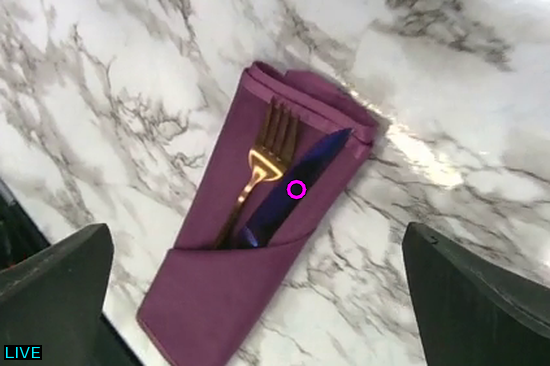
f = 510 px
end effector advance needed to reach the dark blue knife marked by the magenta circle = 105 mm
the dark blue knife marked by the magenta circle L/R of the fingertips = right
